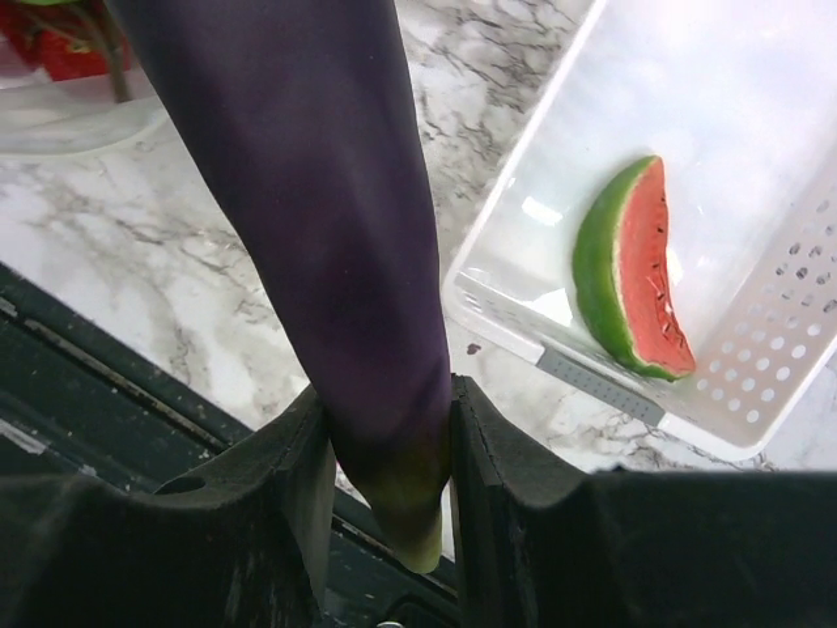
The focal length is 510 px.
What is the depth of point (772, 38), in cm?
31.2
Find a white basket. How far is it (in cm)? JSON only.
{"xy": [716, 85], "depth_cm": 31.6}
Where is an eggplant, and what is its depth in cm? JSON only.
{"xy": [285, 94], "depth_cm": 8.5}
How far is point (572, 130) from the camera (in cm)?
31.7
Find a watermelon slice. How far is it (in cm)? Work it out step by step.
Location: (620, 268)
Opposite edges: (611, 180), (643, 374)
Apparent size = sqrt((643 - 611)^2 + (374 - 180)^2) = 197 px
Actual size: about 12.4 cm
Depth = focal length * actual size / apparent size = 510 * 12.4 / 197 = 32.1 cm
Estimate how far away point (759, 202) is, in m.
0.34
